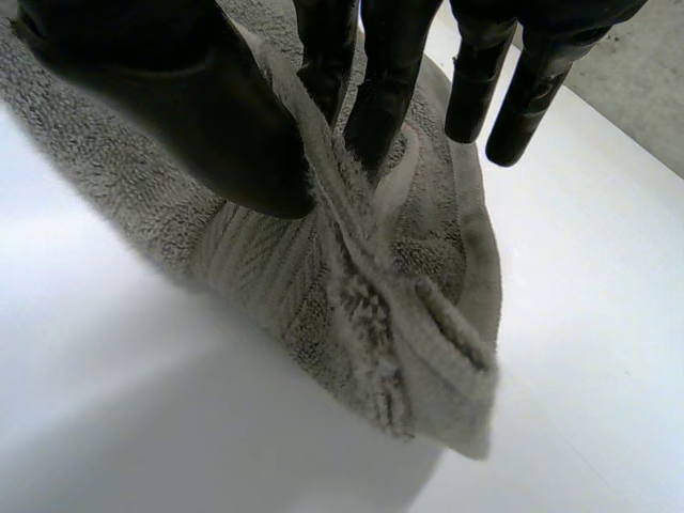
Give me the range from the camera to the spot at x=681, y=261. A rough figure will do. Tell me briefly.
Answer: The spot at x=681, y=261 sits about 41 cm away.
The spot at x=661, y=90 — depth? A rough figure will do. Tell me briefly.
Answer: Roughly 54 cm from the viewpoint.
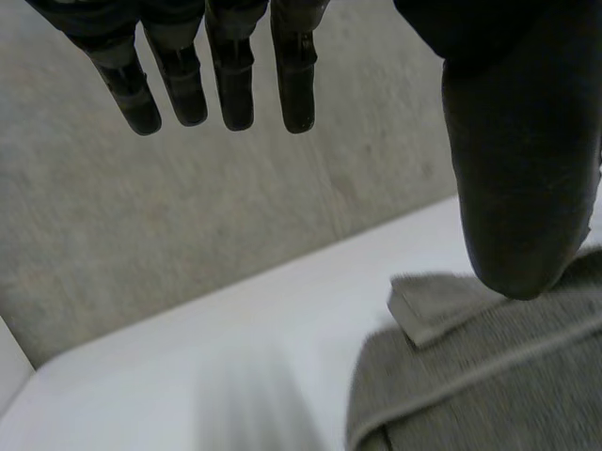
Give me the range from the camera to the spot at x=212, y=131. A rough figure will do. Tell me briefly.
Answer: The spot at x=212, y=131 sits about 61 cm away.
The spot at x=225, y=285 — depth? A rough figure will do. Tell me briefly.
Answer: Roughly 67 cm from the viewpoint.
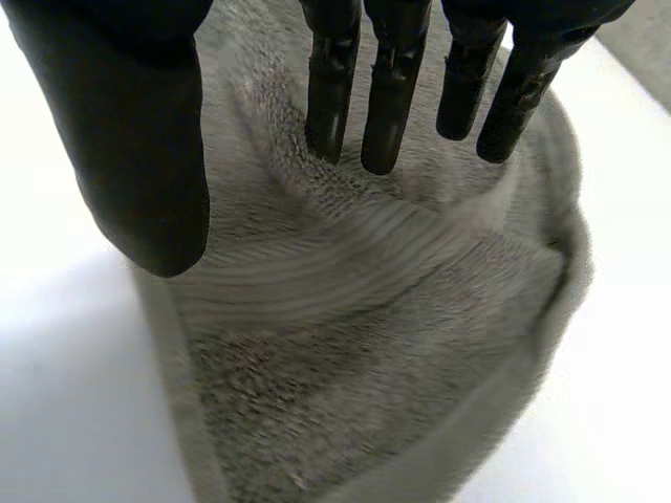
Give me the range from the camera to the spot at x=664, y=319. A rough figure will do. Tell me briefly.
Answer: The spot at x=664, y=319 sits about 33 cm away.
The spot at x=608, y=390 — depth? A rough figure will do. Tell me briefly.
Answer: Roughly 27 cm from the viewpoint.
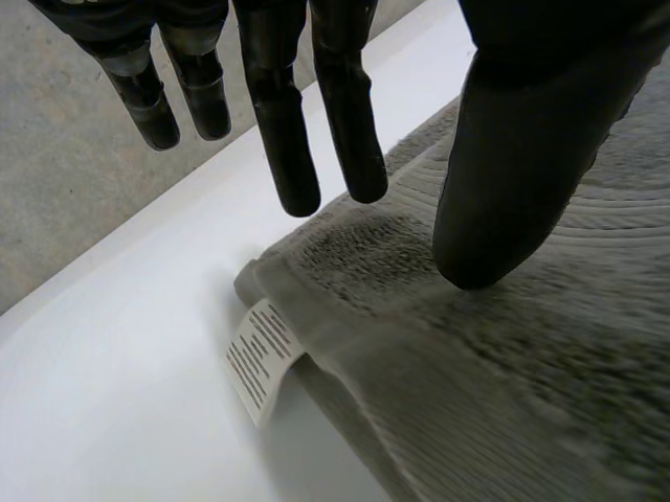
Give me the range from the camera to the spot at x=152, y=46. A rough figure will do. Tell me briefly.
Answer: The spot at x=152, y=46 sits about 50 cm away.
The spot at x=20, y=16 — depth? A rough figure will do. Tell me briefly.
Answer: Roughly 44 cm from the viewpoint.
